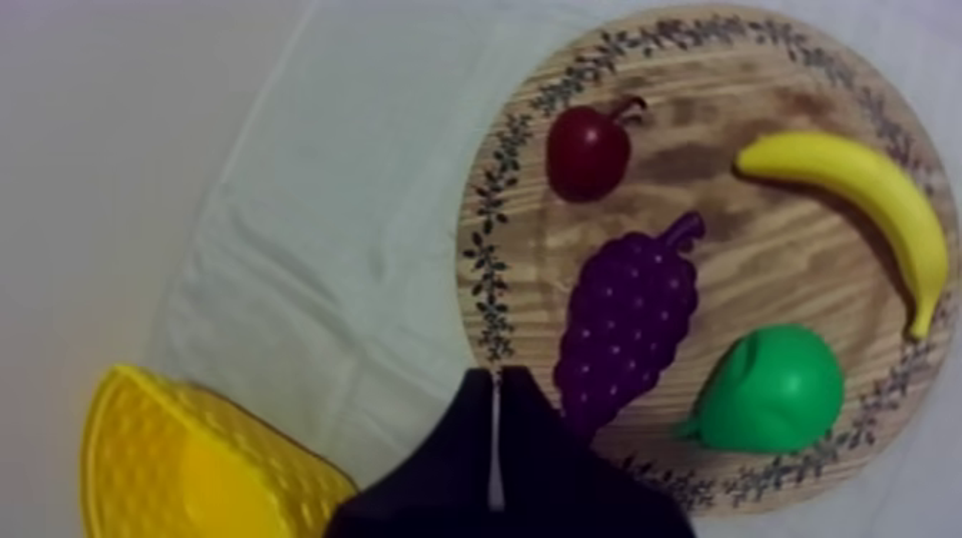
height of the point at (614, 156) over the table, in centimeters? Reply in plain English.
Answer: Its height is 3.4 cm.
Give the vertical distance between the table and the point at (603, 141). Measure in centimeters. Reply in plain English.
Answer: It's 4.3 cm up.
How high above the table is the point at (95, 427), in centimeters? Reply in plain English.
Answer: It's 10.4 cm up.
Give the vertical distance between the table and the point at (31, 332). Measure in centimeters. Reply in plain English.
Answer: It's 13.6 cm up.
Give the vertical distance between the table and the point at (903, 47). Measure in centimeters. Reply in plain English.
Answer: Its height is 0.0 cm.
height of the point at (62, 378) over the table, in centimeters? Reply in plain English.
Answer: Its height is 9.4 cm.
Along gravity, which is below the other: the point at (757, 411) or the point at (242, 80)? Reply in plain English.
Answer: It's the point at (242, 80).
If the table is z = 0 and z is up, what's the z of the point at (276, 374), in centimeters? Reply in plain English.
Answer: Its height is 0.0 cm.
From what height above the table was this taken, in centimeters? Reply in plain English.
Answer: It's 34.0 cm up.
